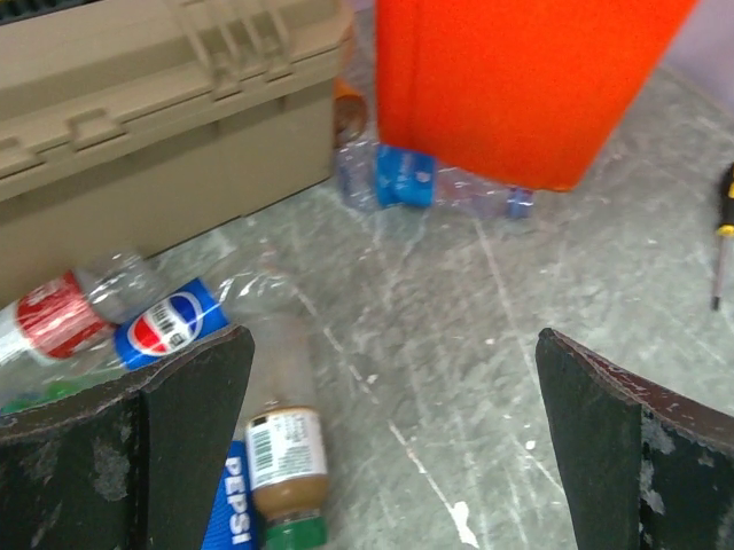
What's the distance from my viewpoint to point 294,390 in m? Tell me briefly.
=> 0.401 m, roughly.
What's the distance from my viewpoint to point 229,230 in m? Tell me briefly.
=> 0.495 m, roughly.
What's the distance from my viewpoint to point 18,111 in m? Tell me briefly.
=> 0.302 m, roughly.
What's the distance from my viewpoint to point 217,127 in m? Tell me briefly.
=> 0.386 m, roughly.
